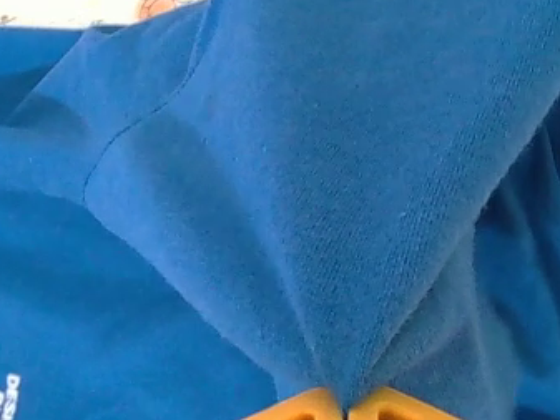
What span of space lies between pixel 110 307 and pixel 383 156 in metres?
0.20

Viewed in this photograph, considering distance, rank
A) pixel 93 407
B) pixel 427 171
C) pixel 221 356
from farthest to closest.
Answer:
pixel 93 407 > pixel 221 356 > pixel 427 171

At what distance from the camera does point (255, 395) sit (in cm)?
25.9

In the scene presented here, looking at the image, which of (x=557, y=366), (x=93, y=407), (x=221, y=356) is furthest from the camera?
(x=93, y=407)

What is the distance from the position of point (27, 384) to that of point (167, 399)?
3.45 inches

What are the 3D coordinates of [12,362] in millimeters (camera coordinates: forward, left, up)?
(329, 127, -73)

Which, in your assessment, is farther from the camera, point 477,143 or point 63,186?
point 63,186

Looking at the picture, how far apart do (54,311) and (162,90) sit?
0.13 m

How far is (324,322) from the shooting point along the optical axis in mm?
98

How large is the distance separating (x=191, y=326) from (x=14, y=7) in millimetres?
170

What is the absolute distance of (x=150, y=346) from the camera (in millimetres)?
281

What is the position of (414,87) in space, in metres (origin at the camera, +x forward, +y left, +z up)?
(0.128, -0.027, 0.025)

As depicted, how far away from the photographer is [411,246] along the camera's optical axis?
103 millimetres

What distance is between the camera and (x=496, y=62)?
0.413 ft

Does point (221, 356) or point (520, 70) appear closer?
point (520, 70)

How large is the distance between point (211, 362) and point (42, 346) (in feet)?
0.31

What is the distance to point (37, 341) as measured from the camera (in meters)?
0.31

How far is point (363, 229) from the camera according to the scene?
0.352 ft

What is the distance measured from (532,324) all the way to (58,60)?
0.717ft

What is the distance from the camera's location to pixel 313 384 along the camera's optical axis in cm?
9.5

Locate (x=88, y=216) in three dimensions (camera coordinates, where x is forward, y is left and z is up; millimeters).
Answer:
(292, 82, -3)

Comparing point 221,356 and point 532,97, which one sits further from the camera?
point 221,356

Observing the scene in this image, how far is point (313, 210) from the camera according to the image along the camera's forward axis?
11.1 cm
